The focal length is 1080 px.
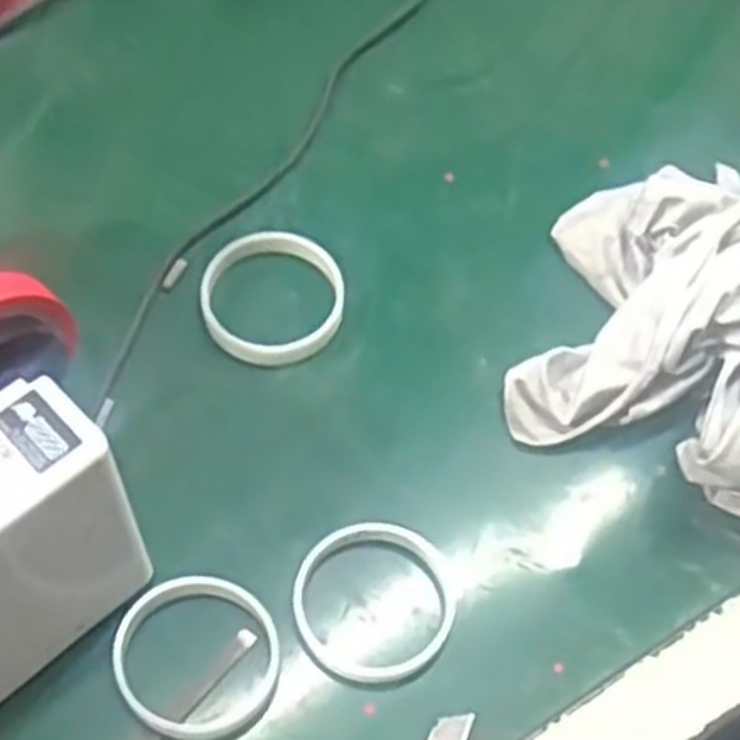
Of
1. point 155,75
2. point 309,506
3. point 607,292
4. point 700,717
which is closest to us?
point 700,717

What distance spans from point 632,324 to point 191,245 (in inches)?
10.50

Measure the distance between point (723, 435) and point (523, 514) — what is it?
0.373ft

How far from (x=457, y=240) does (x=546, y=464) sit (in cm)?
15.6

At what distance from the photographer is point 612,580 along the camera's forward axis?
1.908ft

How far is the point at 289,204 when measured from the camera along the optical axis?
696 mm

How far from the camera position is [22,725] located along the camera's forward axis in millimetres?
513

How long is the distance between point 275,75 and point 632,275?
0.927 feet

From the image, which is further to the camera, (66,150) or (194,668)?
(66,150)

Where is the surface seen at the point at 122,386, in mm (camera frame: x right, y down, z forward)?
(-143, 10, 621)

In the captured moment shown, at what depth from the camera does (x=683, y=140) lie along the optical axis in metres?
0.75

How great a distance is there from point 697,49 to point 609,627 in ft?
1.39

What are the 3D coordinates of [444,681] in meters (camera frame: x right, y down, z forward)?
(0.039, 0.161, 0.541)

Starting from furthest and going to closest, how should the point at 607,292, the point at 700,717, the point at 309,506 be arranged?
the point at 607,292 > the point at 309,506 > the point at 700,717

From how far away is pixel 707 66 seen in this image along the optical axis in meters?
0.78

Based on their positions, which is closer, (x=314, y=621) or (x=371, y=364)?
(x=314, y=621)

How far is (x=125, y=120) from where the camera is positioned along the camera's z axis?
743 millimetres

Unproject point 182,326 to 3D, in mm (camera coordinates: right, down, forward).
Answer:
(-111, -25, 642)

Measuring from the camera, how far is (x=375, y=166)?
0.71 metres

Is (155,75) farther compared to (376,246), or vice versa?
(155,75)

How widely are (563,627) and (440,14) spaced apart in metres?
0.44

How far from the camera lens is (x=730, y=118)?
0.76 m

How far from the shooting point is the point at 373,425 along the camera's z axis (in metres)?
0.63
